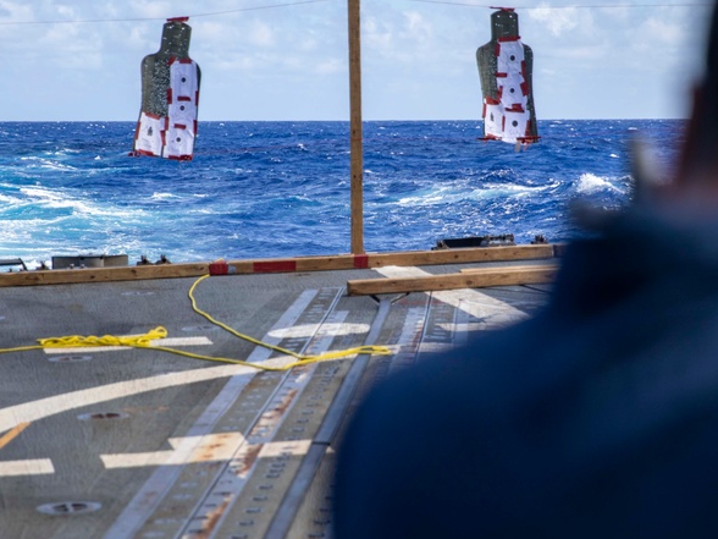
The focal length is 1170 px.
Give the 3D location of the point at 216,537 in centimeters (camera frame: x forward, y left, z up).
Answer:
(495, 60, -113)

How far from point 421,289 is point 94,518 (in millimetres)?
5932

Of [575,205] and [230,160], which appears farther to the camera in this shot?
[230,160]

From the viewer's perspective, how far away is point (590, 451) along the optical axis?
31.6 inches

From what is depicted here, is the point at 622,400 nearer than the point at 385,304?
Yes

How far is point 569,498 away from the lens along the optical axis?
809 millimetres

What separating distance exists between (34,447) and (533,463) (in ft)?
19.3

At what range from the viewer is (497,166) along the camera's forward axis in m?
58.7

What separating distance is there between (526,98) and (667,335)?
13.5 m

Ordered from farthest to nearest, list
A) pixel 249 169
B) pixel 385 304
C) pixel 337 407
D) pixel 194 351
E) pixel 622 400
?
pixel 249 169
pixel 385 304
pixel 194 351
pixel 337 407
pixel 622 400

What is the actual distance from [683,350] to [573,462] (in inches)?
4.3

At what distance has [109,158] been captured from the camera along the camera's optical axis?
66.8 m

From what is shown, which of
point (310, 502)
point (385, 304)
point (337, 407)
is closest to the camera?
point (310, 502)

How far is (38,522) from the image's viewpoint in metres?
5.22

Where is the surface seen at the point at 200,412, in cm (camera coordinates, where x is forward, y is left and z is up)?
(697, 94, -85)

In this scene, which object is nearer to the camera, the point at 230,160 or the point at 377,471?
the point at 377,471

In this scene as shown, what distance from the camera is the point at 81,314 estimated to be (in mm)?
10165

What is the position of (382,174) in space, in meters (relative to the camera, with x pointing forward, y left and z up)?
(56.98, -1.17, 4.67)

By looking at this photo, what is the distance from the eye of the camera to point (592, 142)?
73.2 metres

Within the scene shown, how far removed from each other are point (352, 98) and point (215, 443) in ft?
22.5

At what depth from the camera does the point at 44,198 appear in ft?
146

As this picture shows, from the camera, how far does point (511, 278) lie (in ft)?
35.8

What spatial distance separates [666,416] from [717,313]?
8cm
